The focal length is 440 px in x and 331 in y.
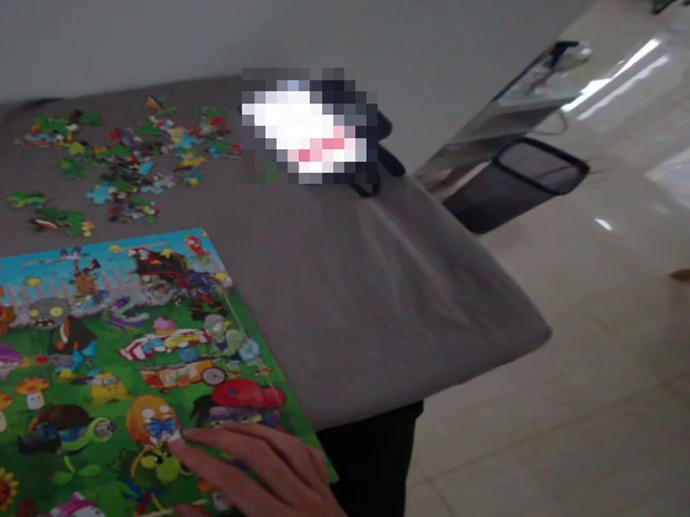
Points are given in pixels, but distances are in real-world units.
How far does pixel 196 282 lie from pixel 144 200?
130 millimetres

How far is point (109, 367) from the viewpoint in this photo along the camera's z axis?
29.7 cm

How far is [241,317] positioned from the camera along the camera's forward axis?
14.77 inches

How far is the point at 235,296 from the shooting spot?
38.6 cm

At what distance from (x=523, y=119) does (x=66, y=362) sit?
1.604 m

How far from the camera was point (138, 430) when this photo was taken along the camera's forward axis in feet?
0.908

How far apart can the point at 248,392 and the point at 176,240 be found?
194mm

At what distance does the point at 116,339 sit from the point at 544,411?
4.300 ft

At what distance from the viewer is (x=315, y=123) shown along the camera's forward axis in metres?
0.555

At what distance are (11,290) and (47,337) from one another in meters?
0.066

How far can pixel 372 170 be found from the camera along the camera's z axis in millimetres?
548

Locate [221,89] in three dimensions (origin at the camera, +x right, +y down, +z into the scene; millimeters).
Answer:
(-147, -274, 552)

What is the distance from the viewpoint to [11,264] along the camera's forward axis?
31.5 centimetres

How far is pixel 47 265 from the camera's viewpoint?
329 mm

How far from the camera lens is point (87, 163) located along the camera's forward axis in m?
0.413

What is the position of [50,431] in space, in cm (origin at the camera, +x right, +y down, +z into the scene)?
(-19.5, 16.1, 24.9)

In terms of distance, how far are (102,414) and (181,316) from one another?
122mm

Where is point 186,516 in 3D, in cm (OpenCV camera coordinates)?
(-8.2, 19.5, 22.3)
